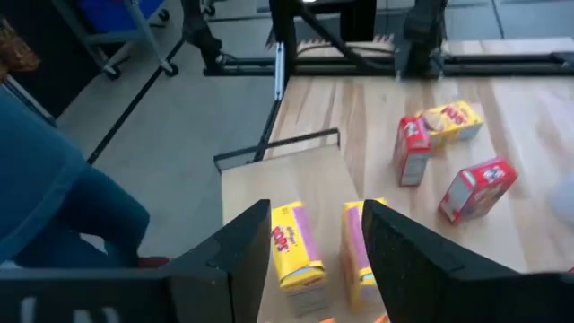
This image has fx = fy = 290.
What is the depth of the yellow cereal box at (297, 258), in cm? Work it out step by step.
Physical span ~ 3.6 cm
Endpoints: (276, 265), (317, 252)
Span in pixels = sqrt((317 - 276)**2 + (265 - 252)**2) = 43 px
Depth = focal length * physical span / span in pixels = 290 * 3.6 / 43 = 24.3 cm
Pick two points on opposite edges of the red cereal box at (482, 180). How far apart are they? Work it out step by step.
Physical span ~ 13.4 cm
Endpoints: (449, 219), (502, 158)
Span in pixels = sqrt((502 - 449)**2 + (219 - 158)**2) = 81 px
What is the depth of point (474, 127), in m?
0.613
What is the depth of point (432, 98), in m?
0.726
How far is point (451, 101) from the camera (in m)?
0.710
